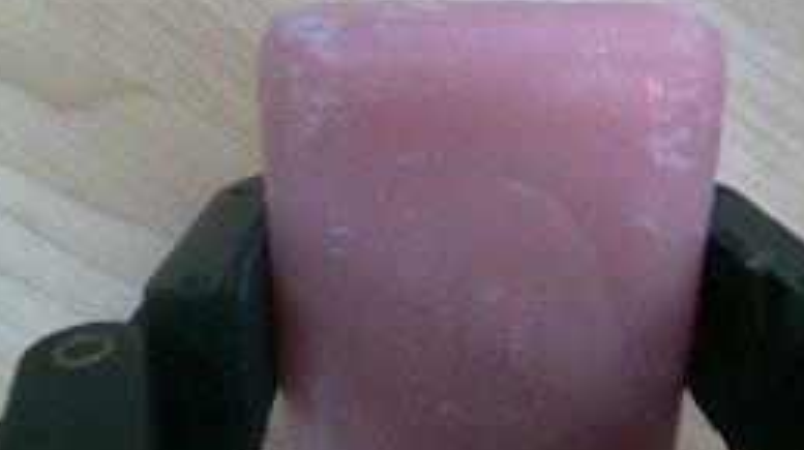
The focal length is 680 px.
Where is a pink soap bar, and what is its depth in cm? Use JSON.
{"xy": [492, 131], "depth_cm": 7.1}
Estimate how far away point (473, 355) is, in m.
0.078
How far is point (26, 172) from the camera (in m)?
0.123
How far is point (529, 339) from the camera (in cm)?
7.7
